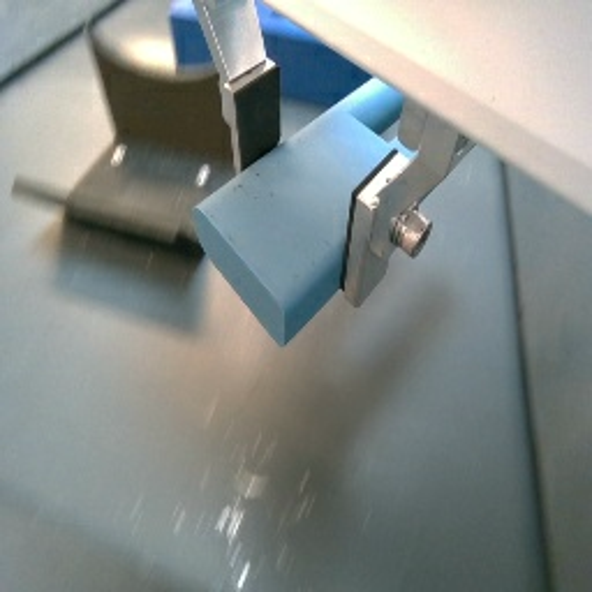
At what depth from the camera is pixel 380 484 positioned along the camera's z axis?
0.174 metres

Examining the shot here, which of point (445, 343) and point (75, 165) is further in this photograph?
point (75, 165)

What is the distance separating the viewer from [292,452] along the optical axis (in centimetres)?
18.3

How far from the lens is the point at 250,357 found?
0.211m

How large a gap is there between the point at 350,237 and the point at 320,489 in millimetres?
99

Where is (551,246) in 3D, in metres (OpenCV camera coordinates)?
(0.165, -0.023, 0.224)

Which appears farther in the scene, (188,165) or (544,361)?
(188,165)

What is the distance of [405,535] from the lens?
0.534 feet

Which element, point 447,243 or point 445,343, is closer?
point 445,343

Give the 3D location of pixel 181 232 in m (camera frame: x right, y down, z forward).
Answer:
(-0.065, -0.029, 0.217)

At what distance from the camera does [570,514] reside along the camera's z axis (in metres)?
0.153

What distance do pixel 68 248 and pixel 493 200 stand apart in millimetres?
324

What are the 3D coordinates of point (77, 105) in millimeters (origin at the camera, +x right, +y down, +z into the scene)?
(-214, -145, 362)

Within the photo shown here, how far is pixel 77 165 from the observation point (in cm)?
30.9

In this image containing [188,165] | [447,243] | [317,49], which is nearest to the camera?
[447,243]

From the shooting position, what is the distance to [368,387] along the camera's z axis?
0.659 ft

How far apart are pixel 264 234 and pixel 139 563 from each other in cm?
12.1

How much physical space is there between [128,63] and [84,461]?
21.7 centimetres

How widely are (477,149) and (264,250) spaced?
277 mm

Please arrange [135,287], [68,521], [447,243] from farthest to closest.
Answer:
[447,243] → [135,287] → [68,521]

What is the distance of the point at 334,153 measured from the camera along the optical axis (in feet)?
0.517

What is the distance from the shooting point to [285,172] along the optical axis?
151 mm

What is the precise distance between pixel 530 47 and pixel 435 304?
7.33 inches
